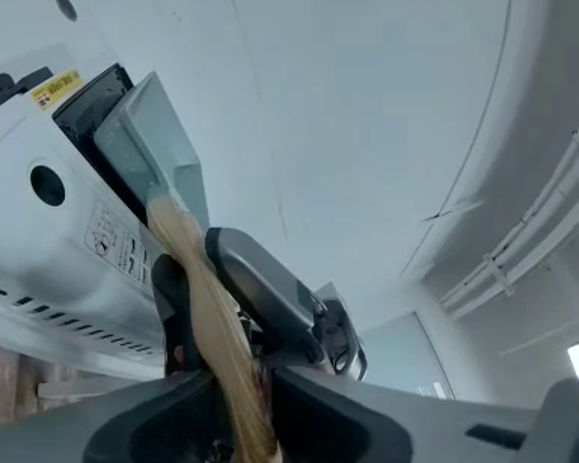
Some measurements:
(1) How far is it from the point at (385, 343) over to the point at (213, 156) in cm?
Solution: about 248.0 cm
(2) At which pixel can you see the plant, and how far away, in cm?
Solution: I can't tell, because I don't see any plant.
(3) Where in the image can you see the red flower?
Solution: This photo doesn't show any red flower.
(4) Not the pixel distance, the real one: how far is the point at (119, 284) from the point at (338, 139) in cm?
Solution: about 82.0 cm
